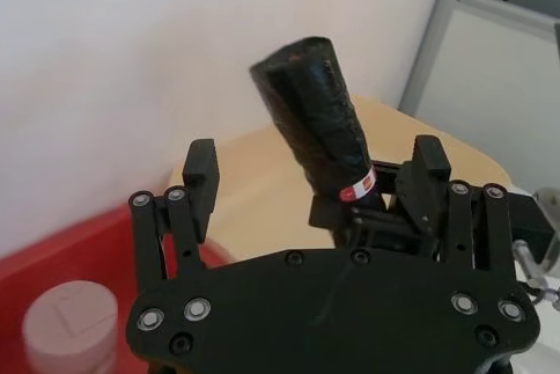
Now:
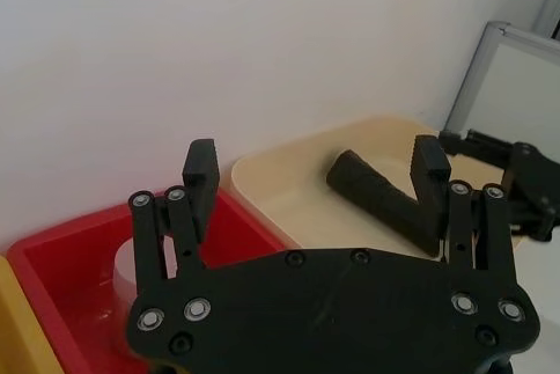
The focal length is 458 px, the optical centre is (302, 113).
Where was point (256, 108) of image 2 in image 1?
[193, 107]
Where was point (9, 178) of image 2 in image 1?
out of view
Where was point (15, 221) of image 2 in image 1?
out of view
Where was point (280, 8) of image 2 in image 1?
out of view
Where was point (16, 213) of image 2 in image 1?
out of view
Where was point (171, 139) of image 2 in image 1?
[92, 157]
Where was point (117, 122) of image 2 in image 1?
[15, 148]
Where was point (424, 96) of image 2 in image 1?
[379, 71]
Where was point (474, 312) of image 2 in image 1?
on the gripper
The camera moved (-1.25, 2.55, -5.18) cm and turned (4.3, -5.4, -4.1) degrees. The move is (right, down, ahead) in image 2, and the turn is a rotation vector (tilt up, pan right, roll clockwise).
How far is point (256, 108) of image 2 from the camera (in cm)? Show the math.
Same point in image 1: (193, 107)
Lens distortion: small
Corrected for the turn = (193, 107) rotated by (-4.3, 5.4, 4.1) degrees = (237, 135)
Parallax in y = 135 − 108 = 27 px
Pixels from centre = 135 − 113 = 22 px
Depth = (focal length × move down − pixels from centre × move ahead) / parallax = (458 × 2.55 − 22 × (-5.18)) / 27 = (1167.9 − (-113.96)) / 27 = 1281.86 / 27 = 47.5 cm
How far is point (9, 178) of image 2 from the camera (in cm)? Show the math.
Same point in image 1: out of view, so can't triangulate
Depth by eye ≈ 29.9 cm
